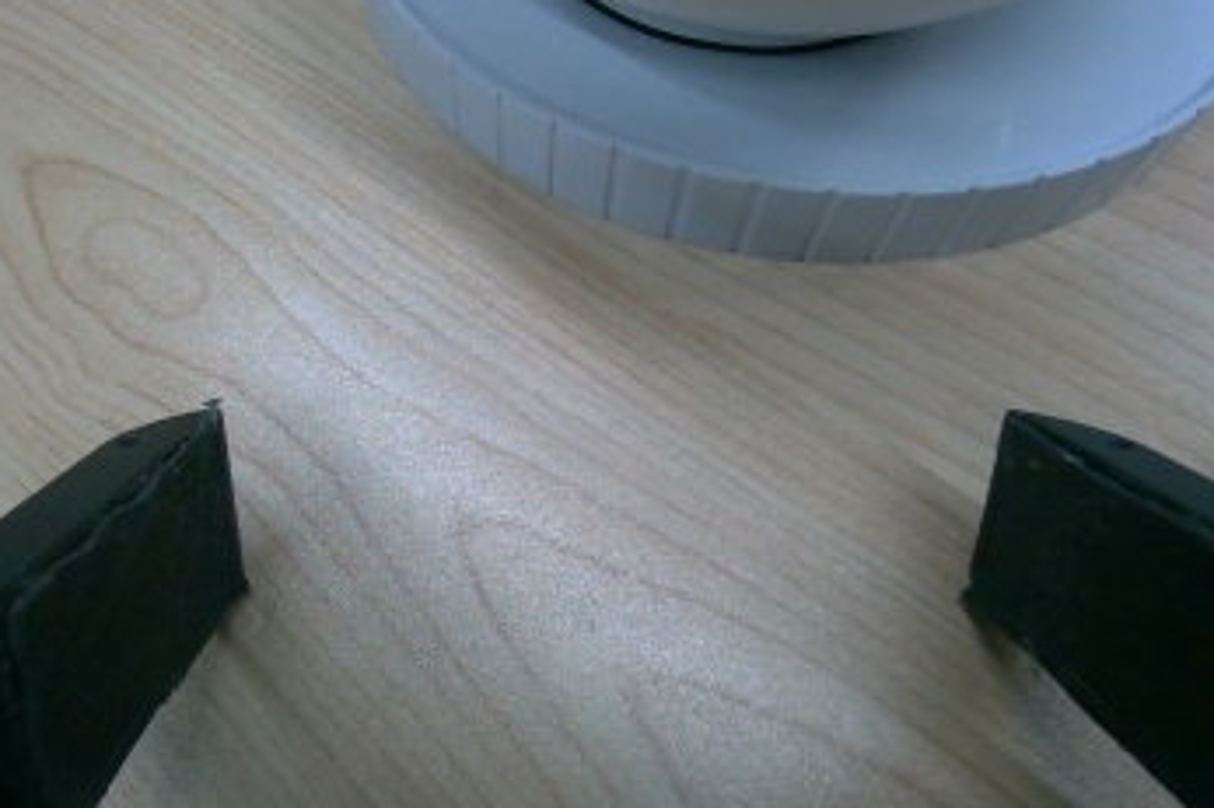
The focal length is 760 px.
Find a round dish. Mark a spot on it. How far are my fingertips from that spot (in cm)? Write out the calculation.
Where the fingertips would meet: pixel (597, 432), depth ≈ 11.2 cm
Round dish: pixel (848, 162), depth ≈ 10.8 cm
Forward = object depth - fingertip depth = 10.8 - 11.2 = -0.4 cm
Right of the fingertips ≈ 3.5 cm
Down from the fingertips ≈ -3.9 cm
Total distance = √(forward² + right² + down²) = √((-0.4)² + 3.5² + (-3.9)²) = 5.3 cm
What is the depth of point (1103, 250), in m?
0.118
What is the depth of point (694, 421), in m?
0.105
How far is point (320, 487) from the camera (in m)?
0.101
